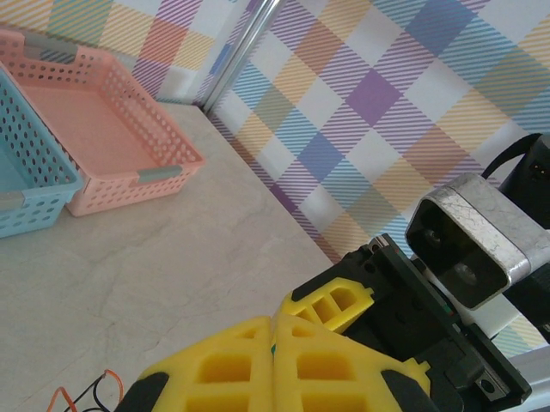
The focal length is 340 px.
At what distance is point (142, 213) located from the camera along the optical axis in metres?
0.51

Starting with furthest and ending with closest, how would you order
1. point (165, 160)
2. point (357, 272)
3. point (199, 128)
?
point (199, 128), point (165, 160), point (357, 272)

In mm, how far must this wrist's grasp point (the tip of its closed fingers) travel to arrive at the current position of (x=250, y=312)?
428

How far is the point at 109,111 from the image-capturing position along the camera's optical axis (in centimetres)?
62.1

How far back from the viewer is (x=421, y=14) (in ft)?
2.12

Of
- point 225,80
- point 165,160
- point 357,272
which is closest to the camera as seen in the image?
point 357,272

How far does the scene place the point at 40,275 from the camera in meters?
0.36

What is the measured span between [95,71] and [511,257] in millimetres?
687

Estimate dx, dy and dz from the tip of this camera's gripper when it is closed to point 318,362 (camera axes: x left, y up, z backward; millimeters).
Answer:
(-9, 2, 21)

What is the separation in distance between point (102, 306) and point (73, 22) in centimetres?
47.1

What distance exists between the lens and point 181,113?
2.615ft

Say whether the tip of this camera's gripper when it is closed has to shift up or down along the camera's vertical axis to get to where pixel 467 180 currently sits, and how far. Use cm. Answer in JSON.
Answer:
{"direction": "up", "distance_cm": 4.5}

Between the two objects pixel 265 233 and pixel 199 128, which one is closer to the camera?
pixel 265 233

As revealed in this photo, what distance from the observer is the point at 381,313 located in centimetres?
18.2

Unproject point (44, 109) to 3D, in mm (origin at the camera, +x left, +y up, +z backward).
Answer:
(354, 153, -523)

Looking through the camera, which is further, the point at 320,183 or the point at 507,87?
the point at 320,183

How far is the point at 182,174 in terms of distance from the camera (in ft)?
1.71

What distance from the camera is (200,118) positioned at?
33.19 inches

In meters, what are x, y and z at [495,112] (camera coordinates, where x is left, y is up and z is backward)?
(-0.412, 0.174, -0.611)

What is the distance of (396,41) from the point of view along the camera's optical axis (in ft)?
2.22

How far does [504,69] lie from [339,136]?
0.32 m

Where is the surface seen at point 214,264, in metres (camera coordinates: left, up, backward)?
(0.086, -0.089, -0.524)

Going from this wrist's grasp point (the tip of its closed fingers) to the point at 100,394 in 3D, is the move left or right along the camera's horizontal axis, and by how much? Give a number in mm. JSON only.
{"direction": "left", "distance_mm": 162}

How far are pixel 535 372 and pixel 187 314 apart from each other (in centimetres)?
41.2

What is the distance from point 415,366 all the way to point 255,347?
0.359ft

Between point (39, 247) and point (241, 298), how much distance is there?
272 millimetres

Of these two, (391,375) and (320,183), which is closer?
(391,375)
